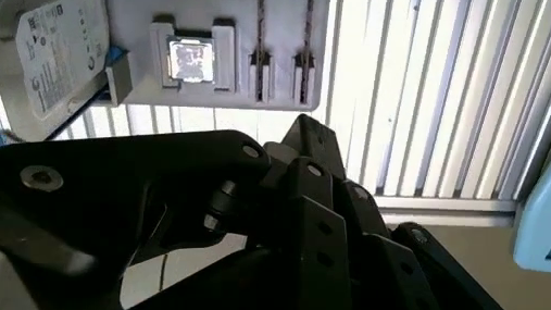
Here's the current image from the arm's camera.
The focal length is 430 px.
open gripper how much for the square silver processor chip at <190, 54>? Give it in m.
0.035
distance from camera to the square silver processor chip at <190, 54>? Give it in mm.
338
